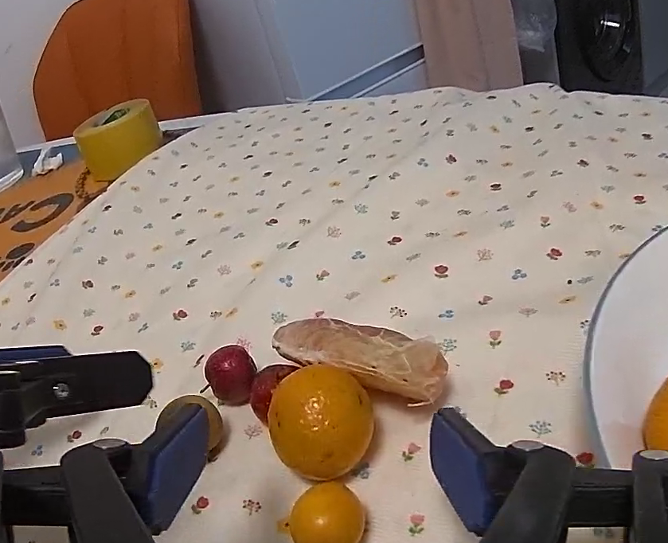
Is it the spot at pixel [482, 283] or the spot at pixel [97, 228] that's closer to the camera?
=> the spot at pixel [482, 283]
In three-dimensional space, how far apart are the spot at pixel [232, 198] and the spot at pixel [482, 283]?
=> about 206 mm
whats closer to the camera the spot at pixel [63, 33] or the spot at pixel [232, 198]
=> the spot at pixel [232, 198]
Checking: how far is the spot at pixel [228, 25] from the spot at pixel [63, 33]?
=> about 439 mm
